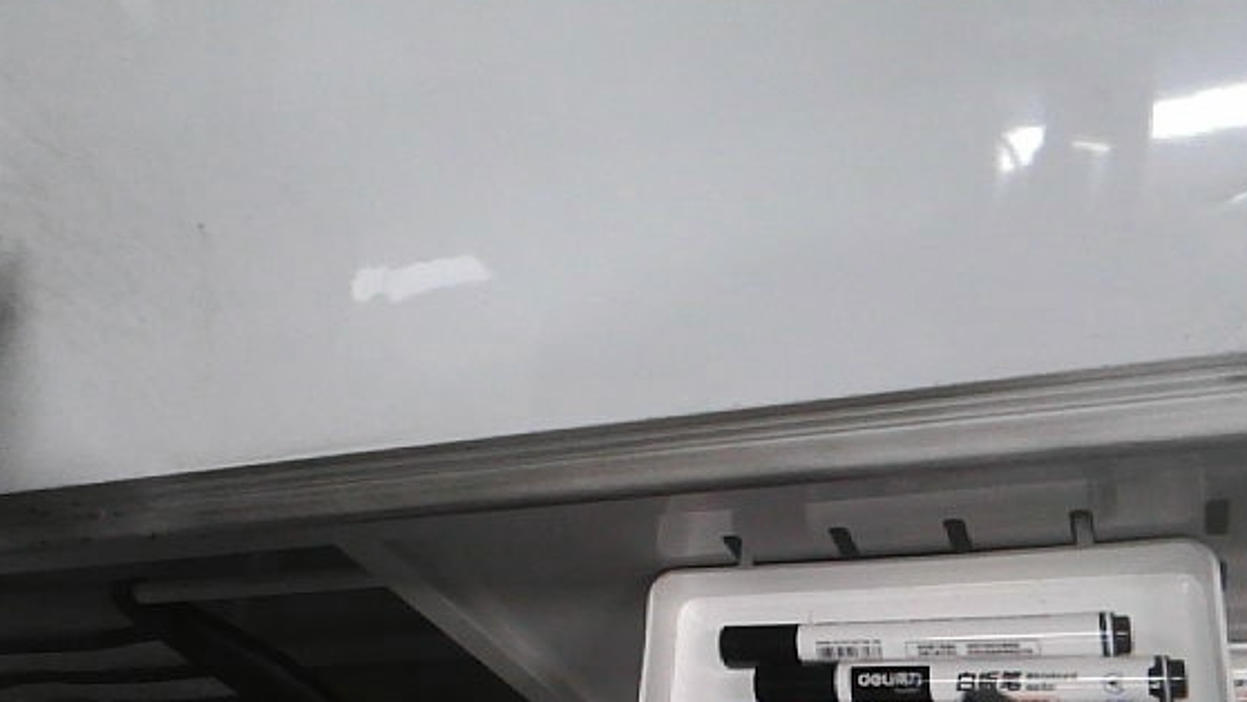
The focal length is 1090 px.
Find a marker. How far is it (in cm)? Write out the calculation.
Pixel: (1044, 633)
Opposite edges: (720, 646), (1129, 633)
Size in the image = √((1129 − 720)² + (646 − 633)²) = 409 px
Physical size ≈ 14.3 cm
Depth = focal length × physical size / size in the image = 1090 × 14.3 / 409 = 38.1 cm
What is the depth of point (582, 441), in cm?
28.5
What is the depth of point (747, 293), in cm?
25.9
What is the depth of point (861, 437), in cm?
25.8
